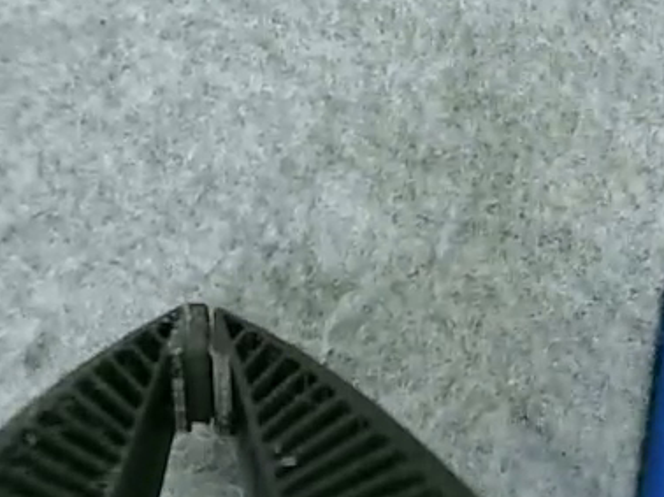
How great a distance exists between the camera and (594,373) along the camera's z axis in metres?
0.19

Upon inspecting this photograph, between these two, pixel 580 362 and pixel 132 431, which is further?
pixel 580 362

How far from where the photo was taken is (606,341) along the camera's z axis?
0.19 metres

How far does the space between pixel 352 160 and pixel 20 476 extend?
105 mm

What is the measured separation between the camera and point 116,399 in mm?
105

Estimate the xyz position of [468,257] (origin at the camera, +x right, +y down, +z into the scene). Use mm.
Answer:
(30, 2, 181)

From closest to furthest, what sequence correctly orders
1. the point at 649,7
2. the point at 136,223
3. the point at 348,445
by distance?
the point at 348,445
the point at 136,223
the point at 649,7

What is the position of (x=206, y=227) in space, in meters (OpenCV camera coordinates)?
(-0.026, -0.004, 0.164)

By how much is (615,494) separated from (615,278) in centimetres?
4.7

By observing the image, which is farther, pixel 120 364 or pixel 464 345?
pixel 464 345

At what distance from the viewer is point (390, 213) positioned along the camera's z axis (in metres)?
0.18

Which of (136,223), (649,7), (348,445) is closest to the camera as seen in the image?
(348,445)

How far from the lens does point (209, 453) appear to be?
158 mm

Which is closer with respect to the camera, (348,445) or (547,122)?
(348,445)

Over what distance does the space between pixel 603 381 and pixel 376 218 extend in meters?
0.06

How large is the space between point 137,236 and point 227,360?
52 mm

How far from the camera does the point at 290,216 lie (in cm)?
16.9

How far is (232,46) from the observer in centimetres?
17.0

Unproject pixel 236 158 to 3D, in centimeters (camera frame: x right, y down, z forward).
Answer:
(-2.0, -1.9, 16.7)

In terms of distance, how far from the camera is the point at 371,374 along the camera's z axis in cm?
17.1

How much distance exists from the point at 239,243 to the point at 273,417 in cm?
6.5

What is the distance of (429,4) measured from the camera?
185 millimetres
